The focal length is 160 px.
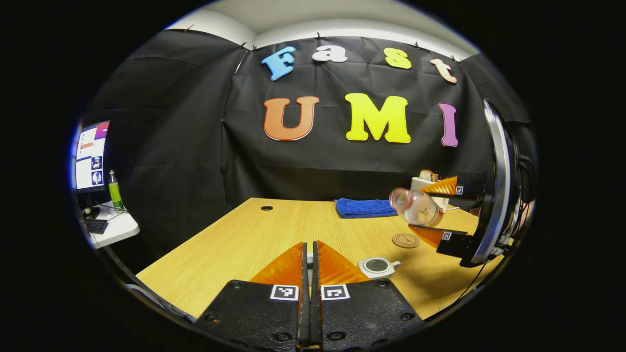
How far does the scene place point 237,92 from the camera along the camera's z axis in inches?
29.30

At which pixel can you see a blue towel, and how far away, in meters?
(364, 208), 0.579 meters

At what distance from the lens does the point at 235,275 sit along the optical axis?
0.701ft

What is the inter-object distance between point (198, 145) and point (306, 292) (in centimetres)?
83.6

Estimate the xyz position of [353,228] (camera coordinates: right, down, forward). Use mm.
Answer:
(136, 186, 470)

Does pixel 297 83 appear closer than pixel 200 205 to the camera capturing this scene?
No

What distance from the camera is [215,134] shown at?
2.345 feet

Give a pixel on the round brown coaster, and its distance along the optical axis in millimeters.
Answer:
(406, 239), 350 millimeters

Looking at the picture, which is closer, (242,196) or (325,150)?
(325,150)

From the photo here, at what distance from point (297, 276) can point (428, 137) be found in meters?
0.90

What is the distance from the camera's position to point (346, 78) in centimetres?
68.3

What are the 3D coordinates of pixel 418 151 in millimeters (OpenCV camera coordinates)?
(554, -156, 660)

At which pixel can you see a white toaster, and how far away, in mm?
(425, 182), 534 mm

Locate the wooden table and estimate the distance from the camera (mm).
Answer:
(244, 239), 359 mm

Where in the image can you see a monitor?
[90, 156]

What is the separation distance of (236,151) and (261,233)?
0.61m

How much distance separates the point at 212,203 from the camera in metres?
0.71

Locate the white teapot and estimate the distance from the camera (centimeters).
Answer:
(377,266), 20.0 centimeters

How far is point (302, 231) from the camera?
1.465 feet

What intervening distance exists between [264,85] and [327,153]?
24.38 inches

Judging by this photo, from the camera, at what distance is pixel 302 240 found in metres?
0.39

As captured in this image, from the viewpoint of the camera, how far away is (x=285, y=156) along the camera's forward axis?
0.77m
